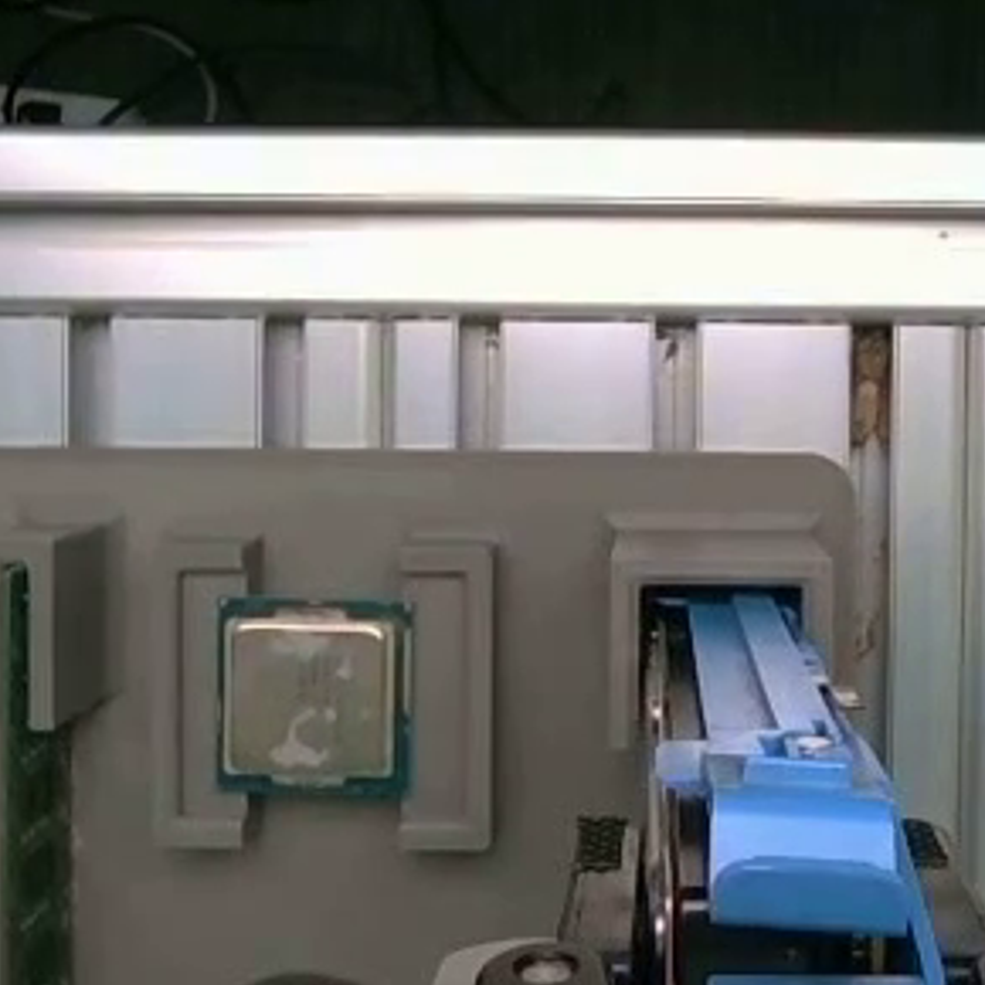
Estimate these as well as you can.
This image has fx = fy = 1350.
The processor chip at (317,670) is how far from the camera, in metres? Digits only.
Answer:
0.253
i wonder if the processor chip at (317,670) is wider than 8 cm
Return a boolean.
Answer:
false
